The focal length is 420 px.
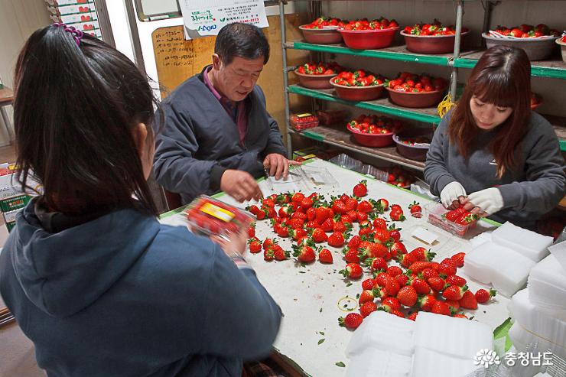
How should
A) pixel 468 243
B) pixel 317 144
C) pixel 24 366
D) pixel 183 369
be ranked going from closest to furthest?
pixel 183 369
pixel 468 243
pixel 24 366
pixel 317 144

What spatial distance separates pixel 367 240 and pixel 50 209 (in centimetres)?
121

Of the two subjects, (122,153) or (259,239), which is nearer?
(122,153)

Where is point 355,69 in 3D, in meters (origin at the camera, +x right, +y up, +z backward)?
(0.71, 1.16, -4.09)

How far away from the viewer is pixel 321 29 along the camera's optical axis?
362 centimetres

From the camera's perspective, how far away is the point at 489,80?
1829 mm

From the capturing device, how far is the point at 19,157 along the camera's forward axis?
2.37ft

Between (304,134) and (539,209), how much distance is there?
8.26 feet

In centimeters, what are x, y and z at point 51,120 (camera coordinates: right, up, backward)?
(-37, 11, -67)

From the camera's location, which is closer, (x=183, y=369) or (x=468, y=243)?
(x=183, y=369)

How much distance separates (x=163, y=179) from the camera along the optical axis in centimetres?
217

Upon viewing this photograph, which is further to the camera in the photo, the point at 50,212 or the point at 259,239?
the point at 259,239

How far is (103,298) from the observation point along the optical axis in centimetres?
72

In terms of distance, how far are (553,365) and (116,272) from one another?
3.17 feet

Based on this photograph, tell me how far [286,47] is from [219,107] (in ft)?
6.59

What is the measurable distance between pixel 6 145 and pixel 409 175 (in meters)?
3.29

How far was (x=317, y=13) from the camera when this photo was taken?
13.9 ft

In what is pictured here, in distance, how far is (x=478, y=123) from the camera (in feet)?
6.49

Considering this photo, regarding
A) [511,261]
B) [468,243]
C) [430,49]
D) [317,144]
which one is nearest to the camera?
[511,261]

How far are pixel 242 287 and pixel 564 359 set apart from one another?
777 millimetres

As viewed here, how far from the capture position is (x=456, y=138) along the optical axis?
2.13 metres

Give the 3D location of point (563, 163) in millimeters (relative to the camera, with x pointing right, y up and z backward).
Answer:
(1320, 119, -1968)

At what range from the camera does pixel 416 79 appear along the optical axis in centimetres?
336
